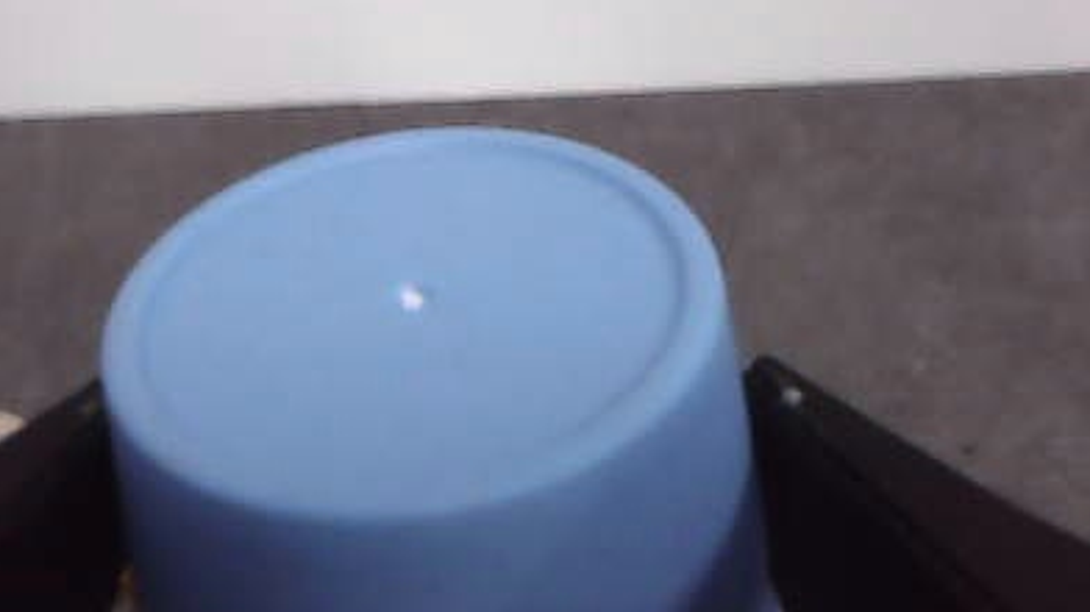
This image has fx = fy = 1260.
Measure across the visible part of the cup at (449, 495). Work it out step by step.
Physical size ≈ 5.2 cm
Edge pixels: (132, 545), (748, 449)
Size in pixels = √((748 - 132)² + (545 - 449)²) = 623 px
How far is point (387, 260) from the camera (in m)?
0.11
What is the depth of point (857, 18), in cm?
71.5
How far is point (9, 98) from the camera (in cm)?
62.2
